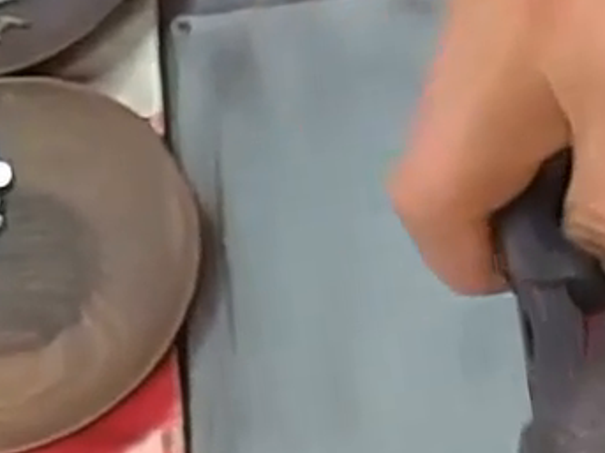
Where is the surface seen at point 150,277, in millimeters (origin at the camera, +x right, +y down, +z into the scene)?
(-42, 15, 323)

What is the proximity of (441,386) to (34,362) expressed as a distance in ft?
0.38

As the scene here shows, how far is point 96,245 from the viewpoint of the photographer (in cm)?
33.6

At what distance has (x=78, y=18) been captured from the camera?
0.37 m

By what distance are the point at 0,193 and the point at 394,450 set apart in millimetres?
142

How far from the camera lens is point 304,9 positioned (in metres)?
0.37

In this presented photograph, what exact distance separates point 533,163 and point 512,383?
0.09m

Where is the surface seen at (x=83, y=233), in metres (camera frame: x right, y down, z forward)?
(-0.064, 0.003, 0.340)

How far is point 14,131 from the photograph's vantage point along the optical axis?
1.154 feet

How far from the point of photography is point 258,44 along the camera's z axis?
364 millimetres

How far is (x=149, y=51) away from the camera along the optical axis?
368 mm

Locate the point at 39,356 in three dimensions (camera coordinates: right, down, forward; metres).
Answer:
(-0.074, 0.037, 0.325)

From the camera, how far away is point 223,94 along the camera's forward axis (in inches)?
13.99

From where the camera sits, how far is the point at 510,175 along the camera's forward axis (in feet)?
0.76

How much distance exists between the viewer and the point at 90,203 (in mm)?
343
